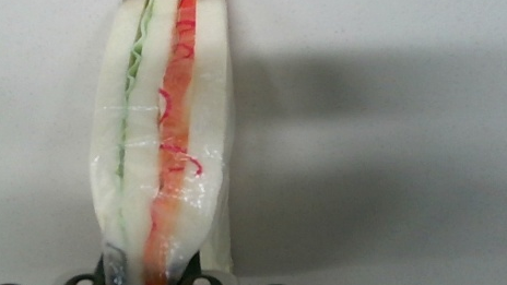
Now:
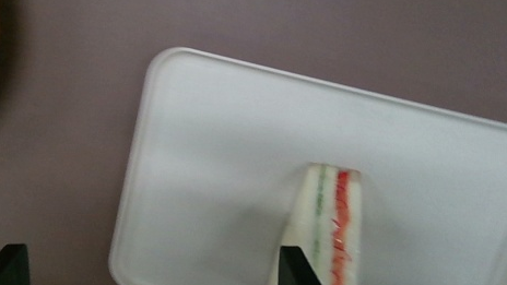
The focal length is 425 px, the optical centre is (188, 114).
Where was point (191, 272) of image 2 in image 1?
[14, 276]
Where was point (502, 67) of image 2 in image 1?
out of view
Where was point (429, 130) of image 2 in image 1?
out of view
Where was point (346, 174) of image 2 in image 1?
out of view
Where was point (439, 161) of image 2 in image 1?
out of view
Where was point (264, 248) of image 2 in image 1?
hidden
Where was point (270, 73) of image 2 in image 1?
out of view
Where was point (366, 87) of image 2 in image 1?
out of view
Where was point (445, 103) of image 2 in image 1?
out of view
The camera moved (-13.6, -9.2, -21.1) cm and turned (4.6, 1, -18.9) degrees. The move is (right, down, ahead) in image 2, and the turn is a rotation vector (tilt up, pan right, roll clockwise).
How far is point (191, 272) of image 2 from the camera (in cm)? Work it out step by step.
Same point in image 1: (14, 276)
Lens distortion: small
Without the rotation = (14, 276) rotated by (-4.6, -1, 18.9) degrees = (-50, 247)
Shift in x = -50 - 191 = -241 px
Pixels from centre = -50 - 188 = -238 px
Depth = (focal length * move right - pixels from centre * move ahead) / shift = (425 * (-13.6) - (-238) * (-21.1)) / (-241) = (-5780 - 5021.8) / (-241) = -10801.8 / (-241) = 44.8 cm
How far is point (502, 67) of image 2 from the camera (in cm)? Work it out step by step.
Same point in image 1: out of view, so can't triangulate
Depth by eye: about 36.8 cm
